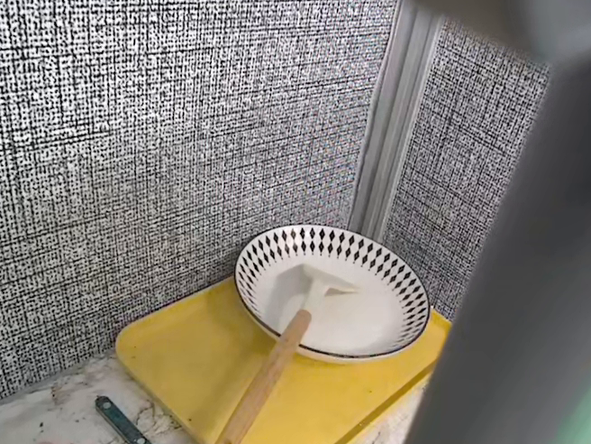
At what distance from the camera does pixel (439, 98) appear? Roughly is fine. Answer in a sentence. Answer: The photo places pixel (439, 98) at a depth of 670mm.
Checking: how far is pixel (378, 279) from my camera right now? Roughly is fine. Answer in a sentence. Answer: Looking through the camera, pixel (378, 279) is about 643mm away.
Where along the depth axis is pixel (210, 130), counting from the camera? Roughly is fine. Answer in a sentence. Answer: The camera sees pixel (210, 130) at a depth of 554mm.
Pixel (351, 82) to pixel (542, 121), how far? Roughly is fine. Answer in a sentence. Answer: Pixel (351, 82) and pixel (542, 121) sit about 613mm from each other.
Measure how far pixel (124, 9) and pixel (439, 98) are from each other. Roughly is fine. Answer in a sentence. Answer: The real-world distance between pixel (124, 9) and pixel (439, 98) is approximately 347mm.
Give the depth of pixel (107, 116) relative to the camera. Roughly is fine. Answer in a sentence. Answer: In this image, the depth of pixel (107, 116) is roughly 481mm.
